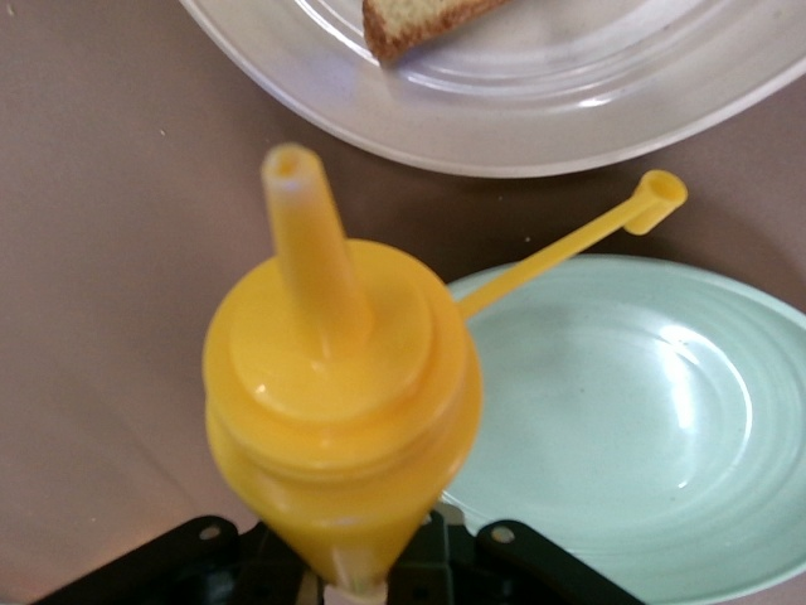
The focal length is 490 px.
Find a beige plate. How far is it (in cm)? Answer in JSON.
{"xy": [528, 114], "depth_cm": 13.8}
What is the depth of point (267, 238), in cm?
19.6
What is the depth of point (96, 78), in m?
0.17
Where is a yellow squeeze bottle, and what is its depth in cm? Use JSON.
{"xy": [341, 392], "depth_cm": 7.1}
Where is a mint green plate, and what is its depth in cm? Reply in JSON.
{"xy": [629, 417], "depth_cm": 20.1}
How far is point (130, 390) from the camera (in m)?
0.27
